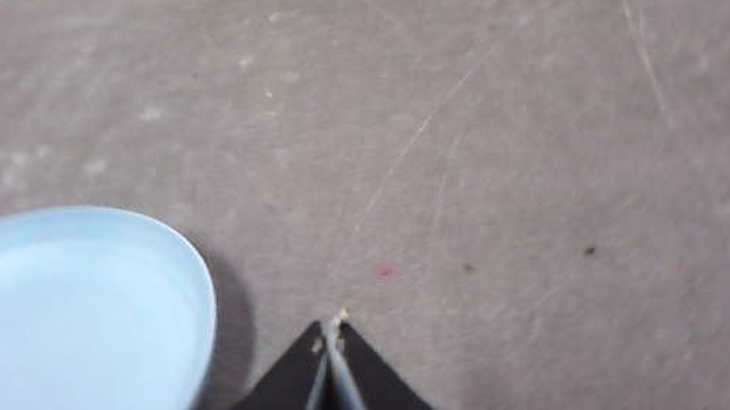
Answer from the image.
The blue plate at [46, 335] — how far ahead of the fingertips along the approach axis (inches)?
About 5.7 inches
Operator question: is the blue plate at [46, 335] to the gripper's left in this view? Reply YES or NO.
YES
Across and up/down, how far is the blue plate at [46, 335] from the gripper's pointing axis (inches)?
5.1 inches left / 3.5 inches down
